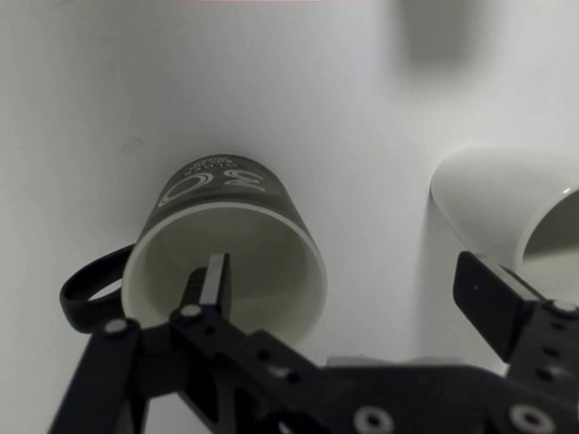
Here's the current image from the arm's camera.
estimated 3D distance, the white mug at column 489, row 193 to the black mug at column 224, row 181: 13.1 cm.
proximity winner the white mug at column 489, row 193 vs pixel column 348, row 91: The white mug at column 489, row 193.
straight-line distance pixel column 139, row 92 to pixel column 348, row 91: 12.0 cm.
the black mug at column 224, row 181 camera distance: 19.3 cm.
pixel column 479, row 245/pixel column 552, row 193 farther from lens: Pixel column 479, row 245.
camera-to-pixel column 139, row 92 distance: 22.6 cm.
